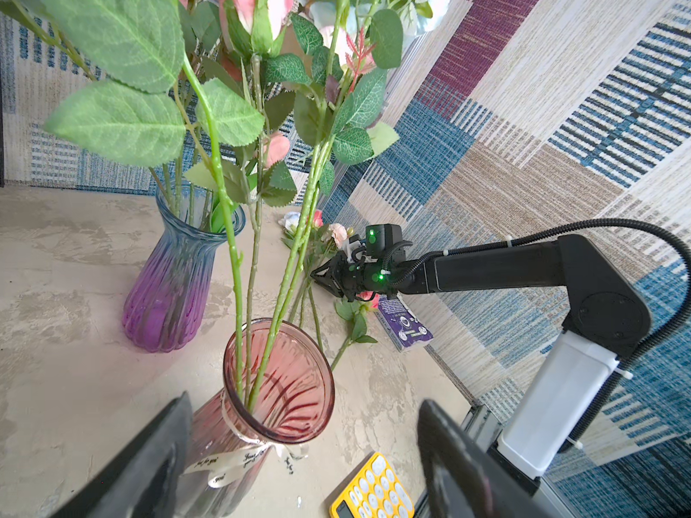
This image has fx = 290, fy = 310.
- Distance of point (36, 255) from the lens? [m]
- Maybe 0.363m.
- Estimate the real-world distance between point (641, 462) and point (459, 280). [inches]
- Around 20.1in, point to point.
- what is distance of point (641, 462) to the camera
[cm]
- Depth: 64.1cm.
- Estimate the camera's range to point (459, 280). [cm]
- Approximately 49.4cm.
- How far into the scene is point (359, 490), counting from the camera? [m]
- Approximately 0.420m.
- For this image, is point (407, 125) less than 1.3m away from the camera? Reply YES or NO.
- YES
